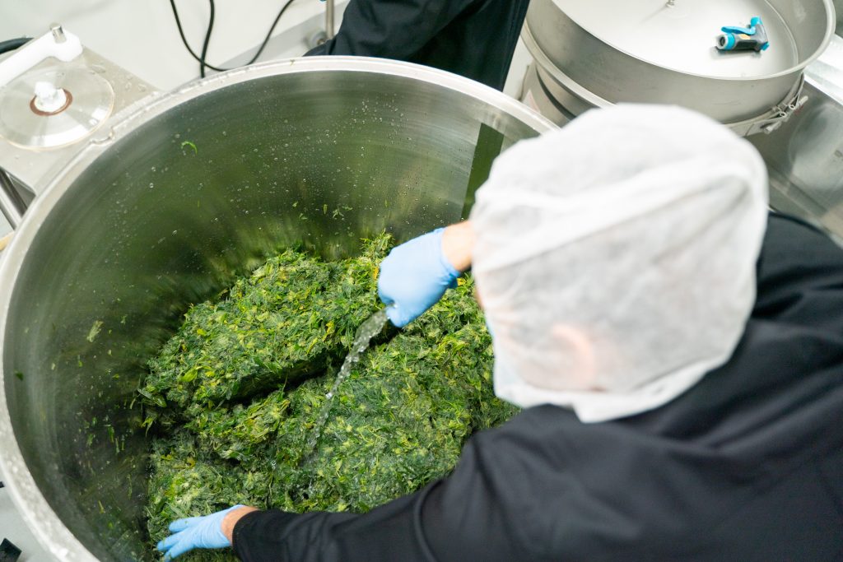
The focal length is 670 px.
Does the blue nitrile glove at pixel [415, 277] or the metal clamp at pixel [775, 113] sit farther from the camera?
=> The more distant is the metal clamp.
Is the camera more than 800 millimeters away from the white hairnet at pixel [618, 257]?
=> no
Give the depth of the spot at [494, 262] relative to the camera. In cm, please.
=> Approximately 50.7 centimeters.
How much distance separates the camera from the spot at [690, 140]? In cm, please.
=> About 46.7 centimeters.
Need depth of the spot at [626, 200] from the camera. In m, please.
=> I'd estimate 0.459 meters.
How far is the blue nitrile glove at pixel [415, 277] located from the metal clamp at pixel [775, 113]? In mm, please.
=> Best guess: 578 millimeters.
